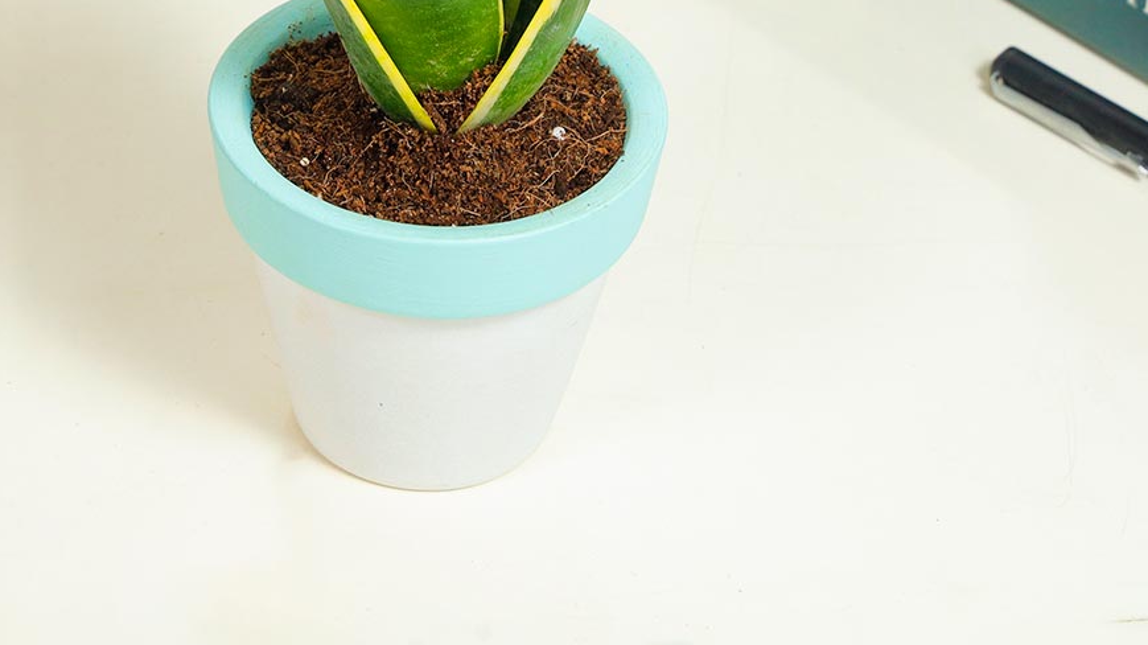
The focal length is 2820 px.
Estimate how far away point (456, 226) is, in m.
0.631
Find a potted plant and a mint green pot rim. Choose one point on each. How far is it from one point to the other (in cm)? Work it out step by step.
Potted plant: at (437, 64), depth: about 64.5 cm
Mint green pot rim: at (431, 249), depth: about 62.2 cm
Offset in the image plane: about 4.0 cm
Depth offset = 64.5 - 62.2 = 2.3 cm
Distance = sqrt(offset in the image plane^2 + depth offset^2) = sqrt(4.0^2 + 2.3^2) = 4.6 cm
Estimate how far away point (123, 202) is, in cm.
78.3
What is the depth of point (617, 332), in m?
0.747
